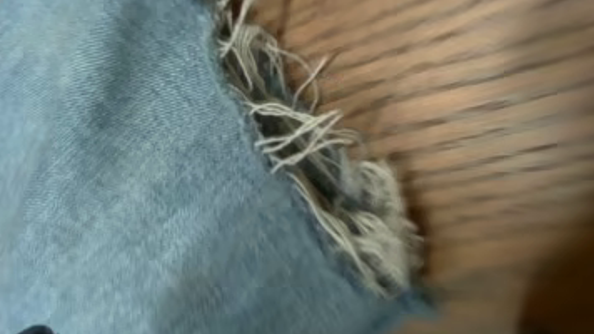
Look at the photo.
From where the picture was taken, the spot at 516,254 is about 10.3 centimetres away.
The spot at 539,164 is at a depth of 9.9 centimetres.
The spot at 34,251 lies at a distance from the spot at 581,323 of about 13.5 centimetres.
Relative to the camera, the spot at 214,253 sits at a depth of 12.3 centimetres.
Looking through the camera, the spot at 34,251 is about 14.9 centimetres away.
In camera coordinates, the spot at 434,237 has a depth of 11.0 centimetres.
